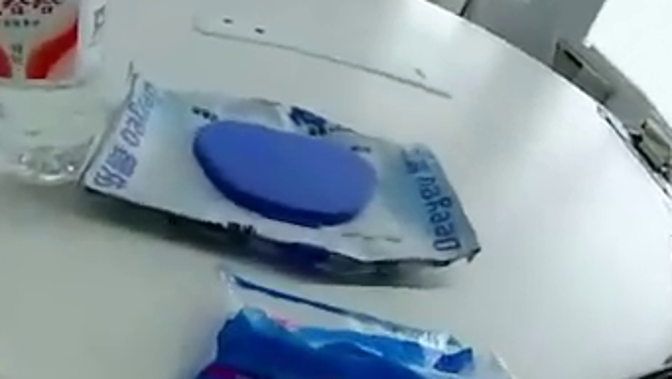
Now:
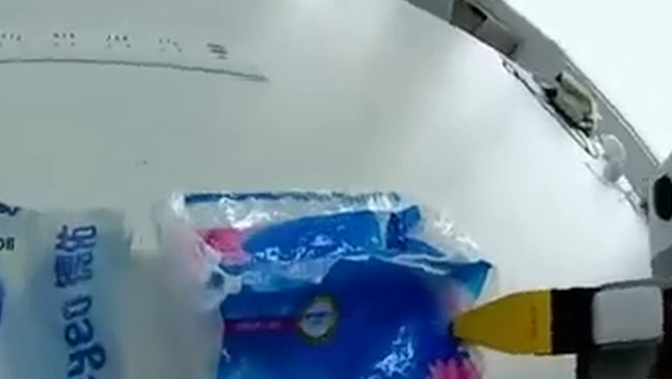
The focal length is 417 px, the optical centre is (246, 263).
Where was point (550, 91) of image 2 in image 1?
[637, 137]
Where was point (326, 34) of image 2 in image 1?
[474, 72]
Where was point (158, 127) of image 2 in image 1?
[407, 114]
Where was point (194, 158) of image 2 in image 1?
[432, 136]
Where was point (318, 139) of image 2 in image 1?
[490, 141]
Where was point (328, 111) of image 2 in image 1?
[491, 126]
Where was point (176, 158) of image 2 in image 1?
[423, 134]
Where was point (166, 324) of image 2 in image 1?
hidden
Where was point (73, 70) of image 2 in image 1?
[340, 67]
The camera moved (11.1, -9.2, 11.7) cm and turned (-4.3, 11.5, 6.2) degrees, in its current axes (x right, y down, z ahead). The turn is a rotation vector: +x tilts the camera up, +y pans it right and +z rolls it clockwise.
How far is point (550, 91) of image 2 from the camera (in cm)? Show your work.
Match in image 1: (637, 137)
Lens distortion: too large to triangulate
Estimated depth ≈ 99.3 cm
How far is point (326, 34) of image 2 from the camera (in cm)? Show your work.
Match in image 1: (474, 72)
Lens distortion: too large to triangulate
Estimated depth ≈ 43.3 cm
